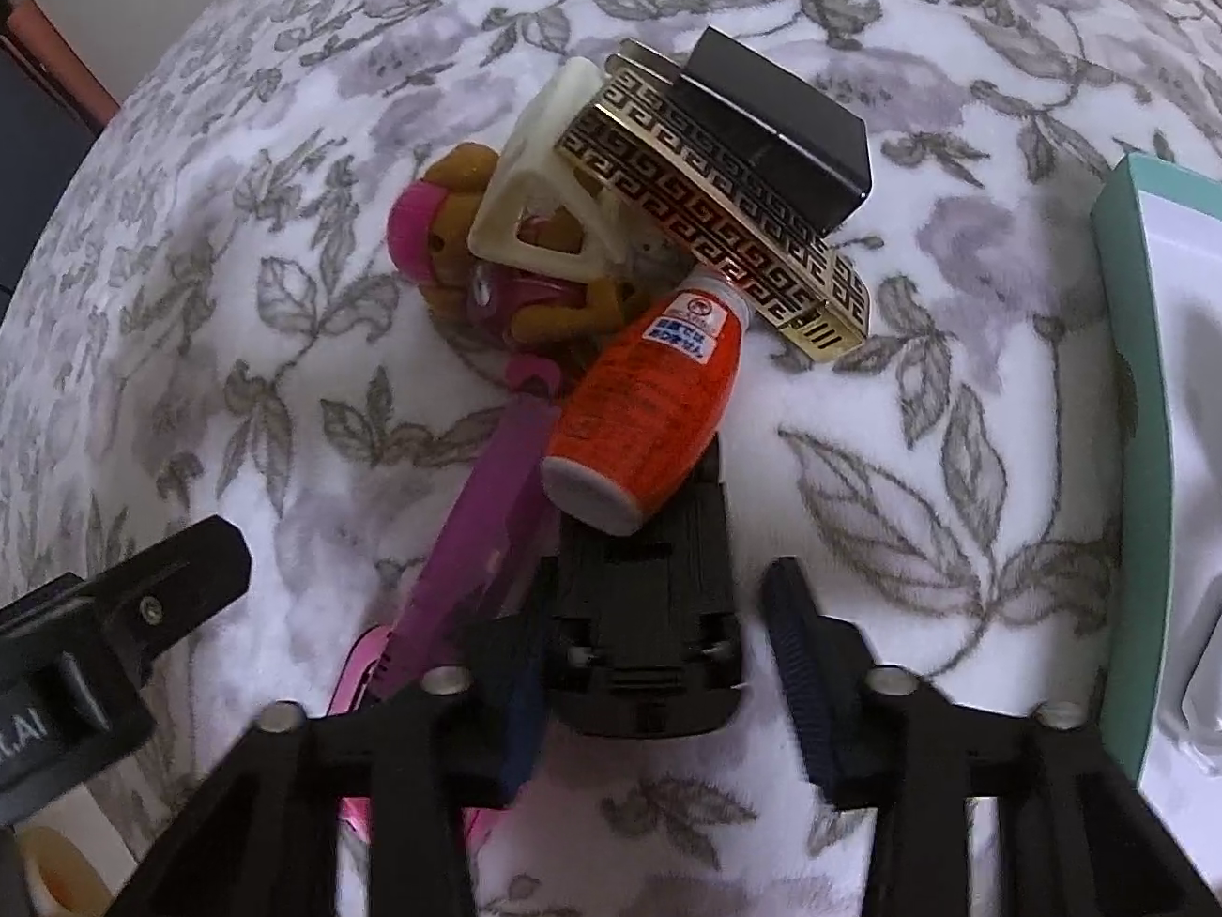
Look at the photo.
- How wide does the orange bottle measure?
- about 2.7 centimetres
- Find the real distance, not the image one, between the orange bottle at (645, 396) and the black toy car at (641, 604).
- about 3.7 centimetres
- I want to know how far the orange bottle is from the camera.
- about 10.5 centimetres
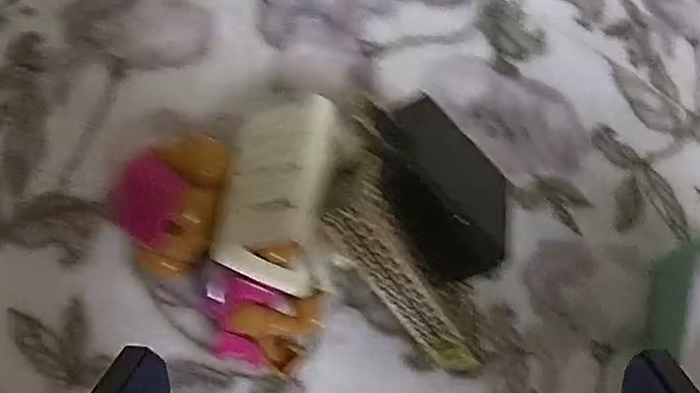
- Find the real distance, not the image one, between the gold studded bar at (400, 290) and the cream block at (278, 179).
- about 4.8 centimetres
- I want to know how far the pink-orange toy is from the camera.
- about 17.5 centimetres
